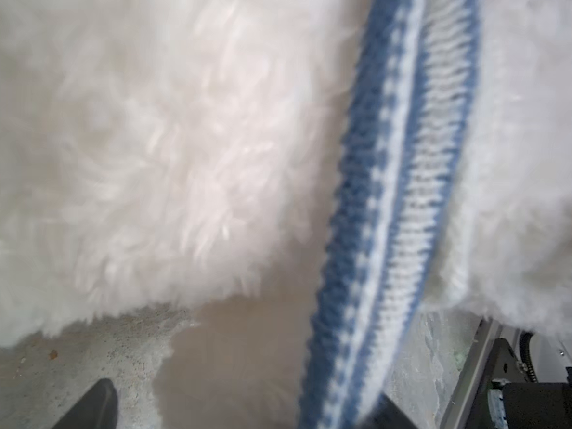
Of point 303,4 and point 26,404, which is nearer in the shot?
point 303,4

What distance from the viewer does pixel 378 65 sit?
57 mm

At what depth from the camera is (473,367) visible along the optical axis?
39.5 cm

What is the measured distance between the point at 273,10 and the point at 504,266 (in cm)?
8.6

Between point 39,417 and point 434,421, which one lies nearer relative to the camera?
point 39,417

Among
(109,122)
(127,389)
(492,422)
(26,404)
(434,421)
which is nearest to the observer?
(109,122)

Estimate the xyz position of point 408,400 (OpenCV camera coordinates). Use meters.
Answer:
(0.103, 0.152, 0.308)

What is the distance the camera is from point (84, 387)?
0.141 metres

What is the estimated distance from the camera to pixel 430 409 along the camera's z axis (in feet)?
1.073

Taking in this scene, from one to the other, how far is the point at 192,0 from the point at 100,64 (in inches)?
0.74

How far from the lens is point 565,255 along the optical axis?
0.322ft

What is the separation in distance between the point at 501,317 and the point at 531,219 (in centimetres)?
3.3

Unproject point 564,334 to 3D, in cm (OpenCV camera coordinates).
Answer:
(8.1, 3.3, 11.2)

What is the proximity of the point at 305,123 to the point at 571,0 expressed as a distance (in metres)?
0.085

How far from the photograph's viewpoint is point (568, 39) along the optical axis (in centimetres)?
9.2

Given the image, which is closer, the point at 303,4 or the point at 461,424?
the point at 303,4

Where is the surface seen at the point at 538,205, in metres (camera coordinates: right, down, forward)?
(0.061, -0.002, 0.093)

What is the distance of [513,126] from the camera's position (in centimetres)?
8.6

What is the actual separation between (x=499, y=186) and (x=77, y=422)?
0.112m

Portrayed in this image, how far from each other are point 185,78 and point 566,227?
10.0 cm

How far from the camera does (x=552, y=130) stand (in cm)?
9.0

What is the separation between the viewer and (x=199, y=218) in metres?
0.060

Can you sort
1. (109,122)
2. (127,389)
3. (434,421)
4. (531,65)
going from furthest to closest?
(434,421) → (127,389) → (531,65) → (109,122)
